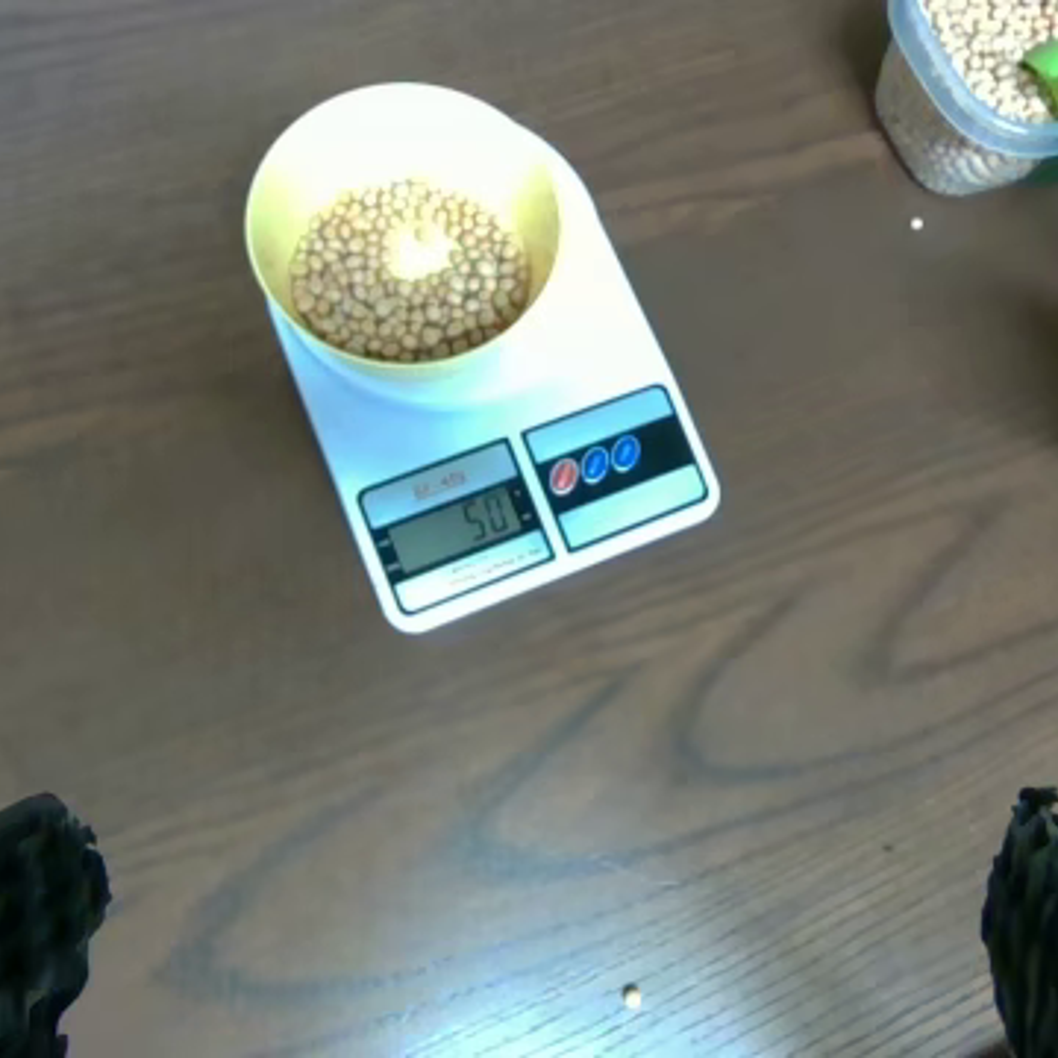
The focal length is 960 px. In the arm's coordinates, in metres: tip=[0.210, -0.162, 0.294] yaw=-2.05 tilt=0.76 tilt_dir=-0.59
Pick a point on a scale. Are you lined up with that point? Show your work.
Scale: at (518, 468)
Going straight down, the gripper lands at: (467, 830)
Error right in the image ≈ 0.016 m
Error up in the image ≈ 0.146 m
Image right, in the arm's axes = (cos(yaw), sin(yaw)) = (cos(-2.05), sin(-2.05)) = (-0.461, -0.887)
Image up, in the arm's axes = (-sin(yaw), cos(yaw)) = (0.887, -0.461)
Move = error right * image right + error up * image up = 0.016 * (-0.461, -0.887) + 0.146 * (0.887, -0.461) = (0.122, -0.081) m
New position = tip + move = (0.210, -0.162) + (0.122, -0.081) = (0.332, -0.243) m
Distance to move = sqrt(0.122^2 + (-0.081)^2) = 0.146 m
Lined up (within 0.02 m)? 0.146 >= 0.02, so no
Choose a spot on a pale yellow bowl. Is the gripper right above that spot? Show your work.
Pale yellow bowl: at (386, 133)
Going straight down, the gripper lands at: (467, 830)
Error right in the image ≈ -0.045 m
Error up in the image ≈ 0.266 m
Image right, in the arm's axes = (cos(yaw), sin(yaw)) = (cos(-2.05), sin(-2.05)) = (-0.461, -0.887)
Image up, in the arm's axes = (-sin(yaw), cos(yaw)) = (0.887, -0.461)
Move = error right * image right + error up * image up = -0.045 * (-0.461, -0.887) + 0.266 * (0.887, -0.461) = (0.257, -0.083) m
New position = tip + move = (0.210, -0.162) + (0.257, -0.083) = (0.467, -0.245) m
Distance to move = sqrt(0.257^2 + (-0.083)^2) = 0.270 m
Lined up (within 0.02 m)? 0.270 >= 0.02, so no
